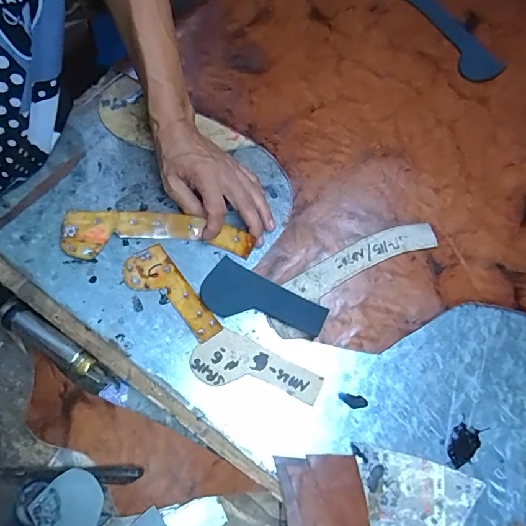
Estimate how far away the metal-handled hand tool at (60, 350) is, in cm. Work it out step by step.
Edges: (6, 310), (107, 385)
Actual size across the view ≈ 12.5 cm
Apparent size = √((107 - 6)² + (385 - 310)²) = 126 px
Focal length ≈ 410 px
Distance from the camera = focal length × actual size / apparent size = 410 × 12.5 / 126 = 40.7 cm
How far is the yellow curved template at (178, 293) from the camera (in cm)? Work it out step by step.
Edges: (136, 254), (203, 342)
Actual size across the view ≈ 11.4 cm
Apparent size = √((203 - 136)² + (342 - 254)²) = 111 px
Distance from the camera = focal length × actual size / apparent size = 410 × 11.4 / 111 = 42.1 cm
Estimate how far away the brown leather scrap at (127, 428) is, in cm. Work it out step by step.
Edges: (32, 357), (262, 489)
Actual size across the view ≈ 24.9 cm
Apparent size = √((262 - 32)² + (489 - 357)²) = 265 px
Distance from the camera = focal length × actual size / apparent size = 410 × 24.9 / 265 = 38.5 cm
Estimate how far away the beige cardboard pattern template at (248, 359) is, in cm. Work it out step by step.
Edges: (195, 346), (315, 401)
Actual size across the view ≈ 12.9 cm
Apparent size = √((315 - 195)² + (401 - 346)²) = 132 px
Distance from the camera = focal length × actual size / apparent size = 410 × 12.9 / 132 = 40.1 cm
